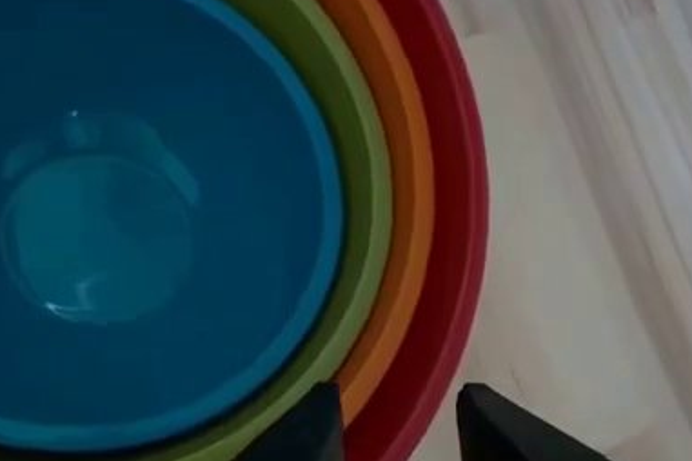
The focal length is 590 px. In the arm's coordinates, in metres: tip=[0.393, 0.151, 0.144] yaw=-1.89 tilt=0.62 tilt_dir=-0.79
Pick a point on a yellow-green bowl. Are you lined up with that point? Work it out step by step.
Yellow-green bowl: pixel (349, 336)
Spot straight below the gripper: (256, 406)
Offset right in the image ≈ 0.013 m
Offset up in the image ≈ 0.020 m
Image right, in the arm's axes = (cos(yaw), sin(yaw)) = (cos(-1.89), sin(-1.89)) = (-0.314, -0.949)
Image up, in the arm's axes = (-sin(yaw), cos(yaw)) = (0.949, -0.314)
Move = offset right * image right + offset up * image up = 0.013 * (-0.314, -0.949) + 0.020 * (0.949, -0.314) = (0.015, -0.019) m
New position = tip + move = (0.393, 0.151) + (0.015, -0.019) = (0.408, 0.132) m
Distance to move = sqrt(0.015^2 + (-0.019)^2) = 0.024 m
Lined up (within 0.02 m)? 0.024 >= 0.02, so no
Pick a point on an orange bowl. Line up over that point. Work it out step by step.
Orange bowl: pixel (398, 173)
Spot straight below the gripper: (256, 406)
Offset right in the image ≈ 0.030 m
Offset up in the image ≈ 0.075 m
Image right, in the arm's axes = (cos(yaw), sin(yaw)) = (cos(-1.89), sin(-1.89)) = (-0.314, -0.949)
Image up, in the arm's axes = (-sin(yaw), cos(yaw)) = (0.949, -0.314)
Move = offset right * image right + offset up * image up = 0.030 * (-0.314, -0.949) + 0.075 * (0.949, -0.314) = (0.062, -0.052) m
New position = tip + move = (0.393, 0.151) + (0.062, -0.052) = (0.455, 0.099) m
Distance to move = sqrt(0.062^2 + (-0.052)^2) = 0.081 m
Lined up before the move (within 0.02 m)? 0.081 >= 0.02, so no
